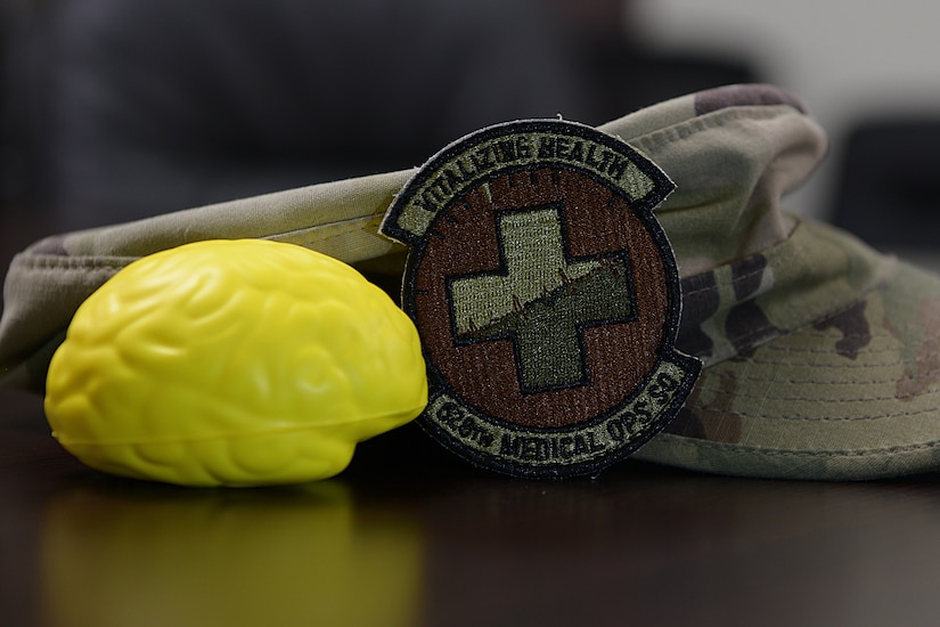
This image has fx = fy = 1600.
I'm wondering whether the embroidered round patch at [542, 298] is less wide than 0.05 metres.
No

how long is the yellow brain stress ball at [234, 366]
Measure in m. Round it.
0.09

